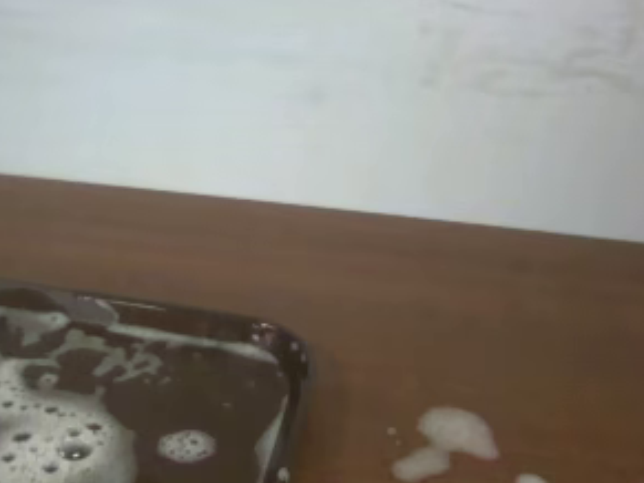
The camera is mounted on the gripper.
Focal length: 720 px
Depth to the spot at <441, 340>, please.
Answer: 459 millimeters.
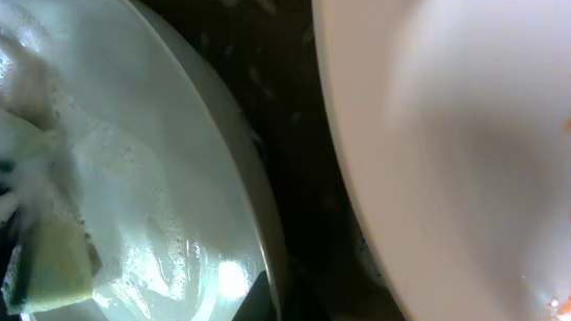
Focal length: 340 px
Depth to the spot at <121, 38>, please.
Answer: 113 millimeters.
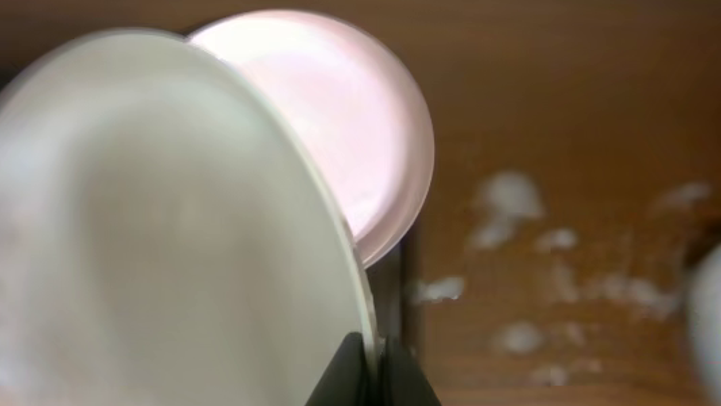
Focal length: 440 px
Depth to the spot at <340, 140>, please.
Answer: 316 millimeters.
